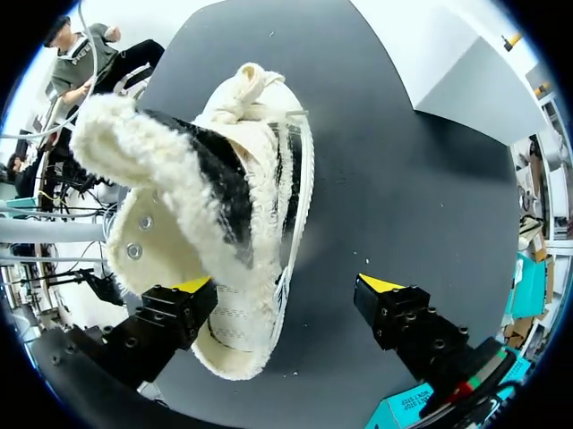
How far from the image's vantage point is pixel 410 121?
0.16m

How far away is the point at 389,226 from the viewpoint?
156mm

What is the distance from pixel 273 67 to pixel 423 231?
0.24 m

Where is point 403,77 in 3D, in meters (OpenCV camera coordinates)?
(0.149, -0.175, 0.160)

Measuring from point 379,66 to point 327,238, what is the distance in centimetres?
22.8

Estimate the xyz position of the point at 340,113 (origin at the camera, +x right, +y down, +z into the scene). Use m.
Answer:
(0.053, -0.100, 0.165)

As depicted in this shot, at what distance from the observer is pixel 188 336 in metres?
0.07

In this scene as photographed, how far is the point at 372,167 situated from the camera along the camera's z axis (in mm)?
160

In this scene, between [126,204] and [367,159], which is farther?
[367,159]

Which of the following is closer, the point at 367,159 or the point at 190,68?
the point at 367,159

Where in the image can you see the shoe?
[233, 206]

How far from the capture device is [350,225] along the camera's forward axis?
0.519 ft

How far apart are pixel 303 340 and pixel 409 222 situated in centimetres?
15.4

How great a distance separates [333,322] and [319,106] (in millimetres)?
211

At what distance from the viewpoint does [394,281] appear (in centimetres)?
15.2

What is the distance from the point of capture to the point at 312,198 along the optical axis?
0.16 metres

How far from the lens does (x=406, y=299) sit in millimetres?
67

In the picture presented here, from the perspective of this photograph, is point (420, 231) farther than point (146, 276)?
Yes
